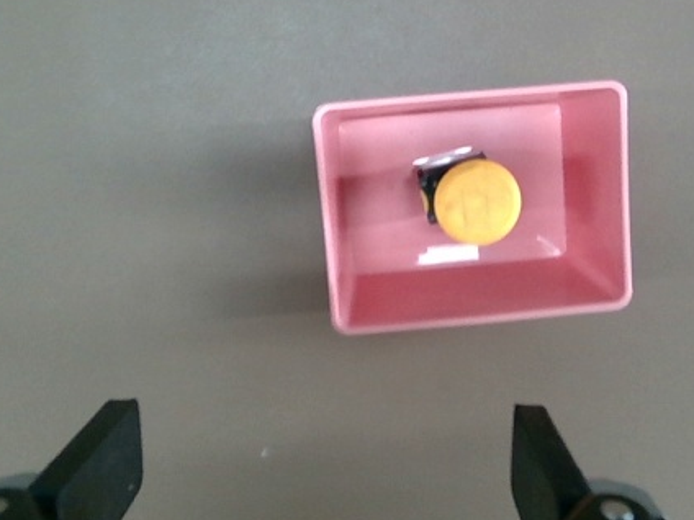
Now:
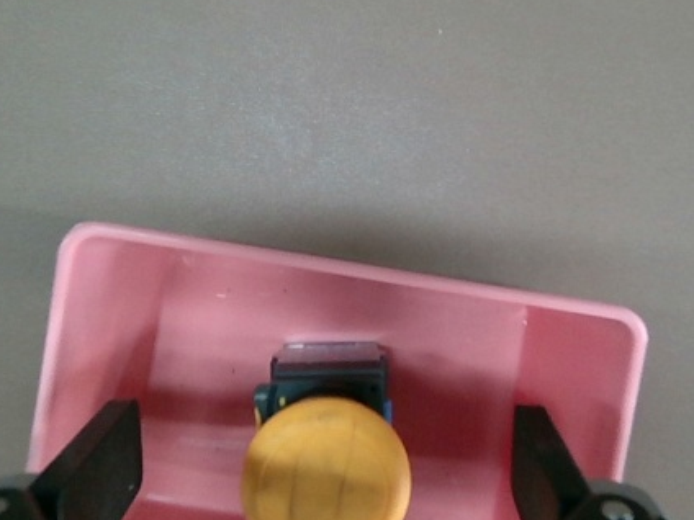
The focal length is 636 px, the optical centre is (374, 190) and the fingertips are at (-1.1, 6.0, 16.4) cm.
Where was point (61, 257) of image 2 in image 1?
[315, 127]
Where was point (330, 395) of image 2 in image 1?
[466, 161]
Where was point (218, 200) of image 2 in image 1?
[356, 87]
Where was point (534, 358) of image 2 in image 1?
[569, 133]
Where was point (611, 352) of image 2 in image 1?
[609, 110]
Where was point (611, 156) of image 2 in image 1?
out of view
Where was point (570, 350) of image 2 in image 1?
[588, 118]
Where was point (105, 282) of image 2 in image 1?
[332, 139]
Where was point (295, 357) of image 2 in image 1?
[431, 164]
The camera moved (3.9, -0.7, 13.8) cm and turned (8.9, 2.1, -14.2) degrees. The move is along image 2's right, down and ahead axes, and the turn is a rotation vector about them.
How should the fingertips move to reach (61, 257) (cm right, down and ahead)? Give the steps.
Same point in image 1: (315, 127)
Lens distortion: small
With the camera's turn undone = (315, 127) rotated by (-8.9, -2.1, 14.2) degrees = (297, 210)
Parallax in x = 297 - 61 = 236 px
Pixels from centre = 297 - 374 = -77 px
Depth = (focal length * move right - pixels from centre * move ahead) / parallax = (636 * 3.9 - (-77) * 13.8) / 236 = (2480.4 - (-1062.6)) / 236 = 3543 / 236 = 15.0 cm
Right of the camera = (x - centre x) * depth / focal length = (61 - 374) * 15.0 / 636 = -7.4 cm
Down from the camera = (y - centre y) * depth / focal length = (257 - 190) * 15.0 / 636 = 1.6 cm
Offset = (right, down, depth) - fingertips = (-7.4, 1.6, 15.0) - (-1.1, 6.0, 16.4) = (-6.3, -4.4, -1.4) cm
Would the fingertips close on that exact spot? no
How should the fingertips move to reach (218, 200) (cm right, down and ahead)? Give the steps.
Same point in image 1: (356, 87)
Lens distortion: small
With the camera's turn undone = (356, 87) rotated by (-8.9, -2.1, 14.2) degrees = (347, 182)
Parallax in x = 347 - 218 = 129 px
Pixels from centre = 347 - 374 = -27 px
Depth = (focal length * move right - pixels from centre * move ahead) / parallax = (636 * 3.9 - (-27) * 13.8) / 129 = (2480.4 - (-372.6)) / 129 = 2853 / 129 = 22.1 cm
Right of the camera = (x - centre x) * depth / focal length = (218 - 374) * 22.1 / 636 = -5.4 cm
Down from the camera = (y - centre y) * depth / focal length = (200 - 190) * 22.1 / 636 = 0.3 cm
Offset = (right, down, depth) - fingertips = (-5.4, 0.3, 22.1) - (-1.1, 6.0, 16.4) = (-4.3, -5.7, 5.7) cm
Would the fingertips close on that exact spot? no
